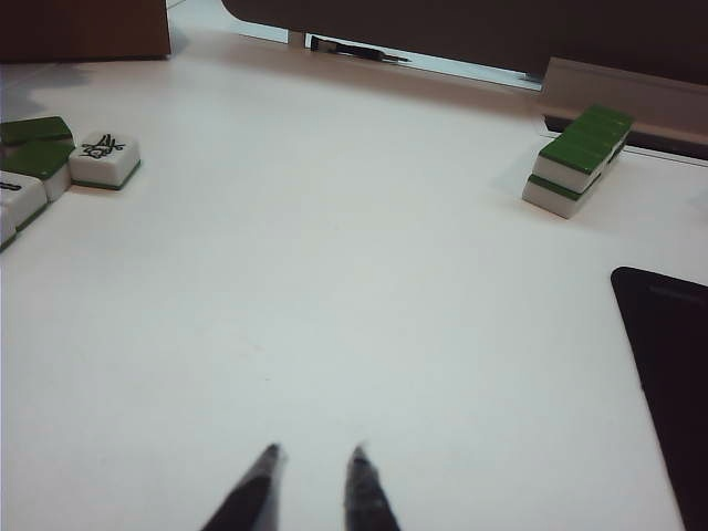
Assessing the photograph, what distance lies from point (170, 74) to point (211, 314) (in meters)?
0.368

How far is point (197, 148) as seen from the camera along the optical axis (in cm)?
41.9

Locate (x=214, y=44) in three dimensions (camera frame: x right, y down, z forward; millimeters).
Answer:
(-187, -278, 632)

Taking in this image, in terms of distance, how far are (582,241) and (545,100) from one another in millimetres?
308

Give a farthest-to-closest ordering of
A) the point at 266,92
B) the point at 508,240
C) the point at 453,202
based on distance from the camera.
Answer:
1. the point at 266,92
2. the point at 453,202
3. the point at 508,240

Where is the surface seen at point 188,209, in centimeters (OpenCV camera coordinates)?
(-12.1, -4.0, 34.9)

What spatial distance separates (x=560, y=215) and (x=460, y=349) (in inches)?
7.74

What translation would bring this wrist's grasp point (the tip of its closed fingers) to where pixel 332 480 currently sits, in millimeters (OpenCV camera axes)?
(-4, 52, 118)

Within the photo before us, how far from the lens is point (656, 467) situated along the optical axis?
0.788 ft

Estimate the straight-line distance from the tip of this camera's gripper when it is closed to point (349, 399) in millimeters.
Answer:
152

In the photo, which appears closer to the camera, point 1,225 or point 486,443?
point 486,443

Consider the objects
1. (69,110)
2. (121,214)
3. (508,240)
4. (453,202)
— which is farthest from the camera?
(69,110)

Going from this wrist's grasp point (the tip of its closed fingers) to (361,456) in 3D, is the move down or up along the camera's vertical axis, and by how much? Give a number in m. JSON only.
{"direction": "down", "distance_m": 0.046}

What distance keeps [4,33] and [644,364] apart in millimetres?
603

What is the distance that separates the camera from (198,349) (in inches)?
10.07

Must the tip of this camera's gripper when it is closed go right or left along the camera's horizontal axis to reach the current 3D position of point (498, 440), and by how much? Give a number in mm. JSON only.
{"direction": "right", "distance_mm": 73}

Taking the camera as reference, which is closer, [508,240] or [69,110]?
[508,240]

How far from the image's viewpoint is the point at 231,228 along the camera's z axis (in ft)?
1.113

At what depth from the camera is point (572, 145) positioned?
424 millimetres

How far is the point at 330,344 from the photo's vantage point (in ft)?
0.888

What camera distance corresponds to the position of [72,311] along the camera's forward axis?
26.3 cm

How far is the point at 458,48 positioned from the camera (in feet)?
2.089

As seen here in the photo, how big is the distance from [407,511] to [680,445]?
145mm

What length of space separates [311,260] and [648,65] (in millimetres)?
539

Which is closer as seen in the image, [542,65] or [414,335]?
[414,335]

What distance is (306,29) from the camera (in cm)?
64.8

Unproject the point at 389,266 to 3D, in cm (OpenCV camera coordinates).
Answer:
(1.8, -0.1, 33.2)
